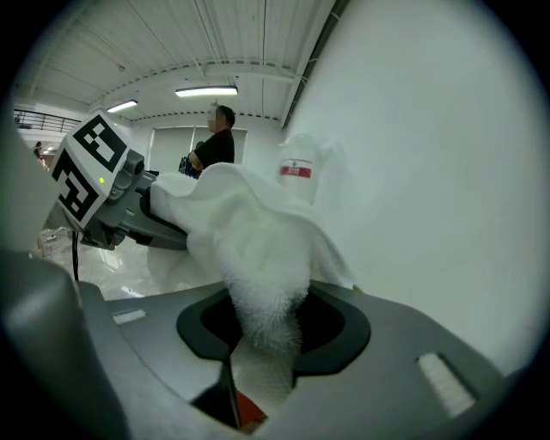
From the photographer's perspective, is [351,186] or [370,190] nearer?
[370,190]

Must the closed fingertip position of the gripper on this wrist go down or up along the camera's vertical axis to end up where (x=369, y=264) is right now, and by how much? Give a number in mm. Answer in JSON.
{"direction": "down", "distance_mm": 96}

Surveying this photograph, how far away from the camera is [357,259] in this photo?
1.235 feet

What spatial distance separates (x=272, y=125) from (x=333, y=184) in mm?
3504

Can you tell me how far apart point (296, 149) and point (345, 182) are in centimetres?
36.5

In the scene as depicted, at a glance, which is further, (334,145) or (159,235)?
(334,145)

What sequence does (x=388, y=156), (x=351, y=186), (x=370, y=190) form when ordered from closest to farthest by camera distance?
1. (x=388, y=156)
2. (x=370, y=190)
3. (x=351, y=186)

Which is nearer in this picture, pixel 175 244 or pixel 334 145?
pixel 175 244

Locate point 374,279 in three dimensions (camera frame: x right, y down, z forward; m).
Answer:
(0.275, 0.184, 0.290)

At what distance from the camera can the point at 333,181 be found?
62.0cm

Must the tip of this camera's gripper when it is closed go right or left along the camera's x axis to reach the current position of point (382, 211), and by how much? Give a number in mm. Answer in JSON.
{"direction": "right", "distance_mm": 311}

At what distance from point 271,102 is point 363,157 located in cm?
307.7

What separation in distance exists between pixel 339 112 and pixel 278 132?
3.14m

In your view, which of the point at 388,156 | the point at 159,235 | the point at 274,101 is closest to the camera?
the point at 159,235

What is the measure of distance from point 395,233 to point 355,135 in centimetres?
43.7

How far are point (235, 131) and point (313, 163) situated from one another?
11.916 feet

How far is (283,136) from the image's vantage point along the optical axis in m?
3.23

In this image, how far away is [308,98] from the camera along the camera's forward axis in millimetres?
1269

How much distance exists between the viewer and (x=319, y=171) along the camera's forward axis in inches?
30.11

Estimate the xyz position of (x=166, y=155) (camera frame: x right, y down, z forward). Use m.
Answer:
(-3.250, -1.754, 2.957)

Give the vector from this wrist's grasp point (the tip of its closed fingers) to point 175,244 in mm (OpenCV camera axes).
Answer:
(-110, -18, 20)

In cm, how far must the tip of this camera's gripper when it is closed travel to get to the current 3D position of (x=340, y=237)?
47.2

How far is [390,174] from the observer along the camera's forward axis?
28.9 centimetres

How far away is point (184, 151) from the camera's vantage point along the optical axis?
3001 millimetres

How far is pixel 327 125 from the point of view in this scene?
0.73 metres

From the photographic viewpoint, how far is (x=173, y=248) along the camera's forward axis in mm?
128

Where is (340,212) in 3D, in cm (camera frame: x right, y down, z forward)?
(27.6, -0.7, 52.1)
